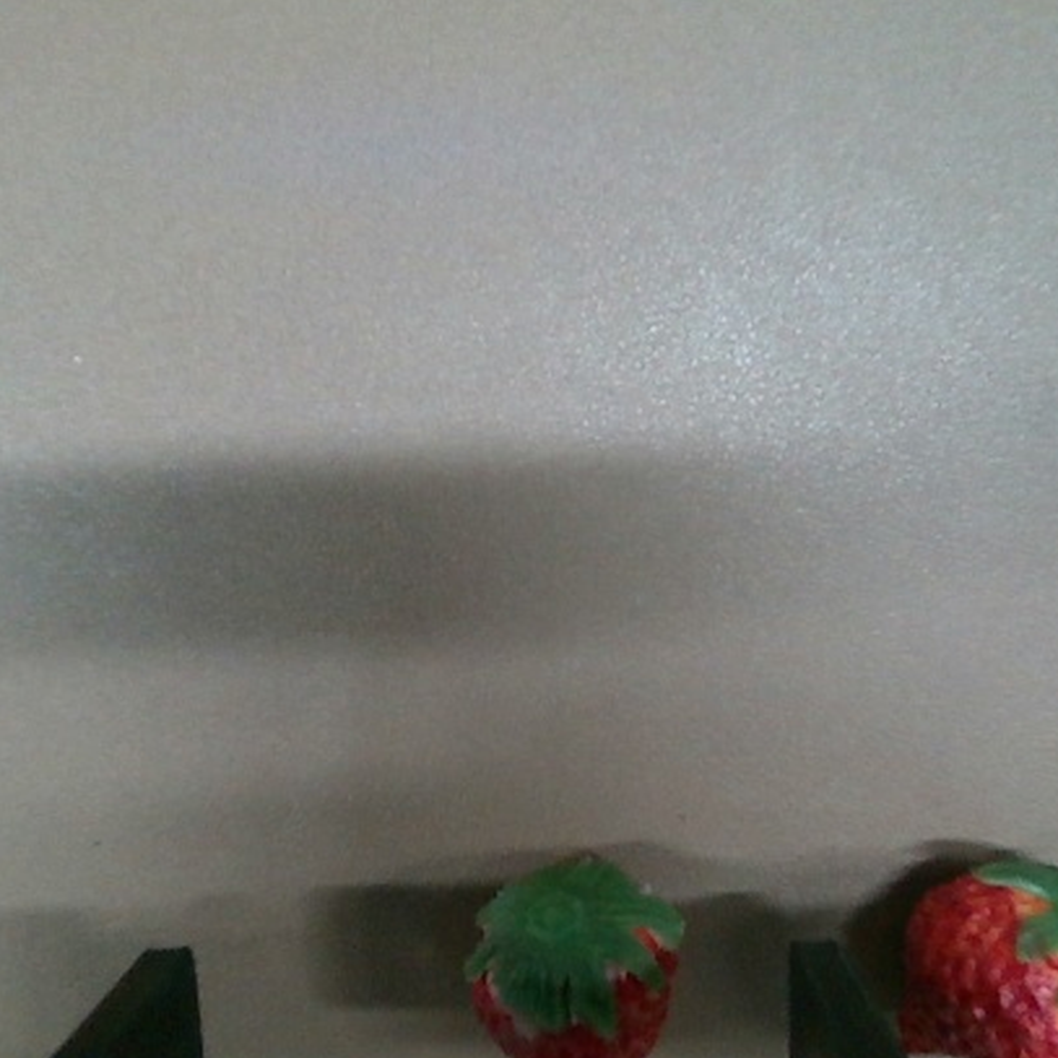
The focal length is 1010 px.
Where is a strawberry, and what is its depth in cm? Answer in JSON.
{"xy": [570, 970], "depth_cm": 13.9}
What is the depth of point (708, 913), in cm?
16.3
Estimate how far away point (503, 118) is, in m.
0.143
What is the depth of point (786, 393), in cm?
14.9
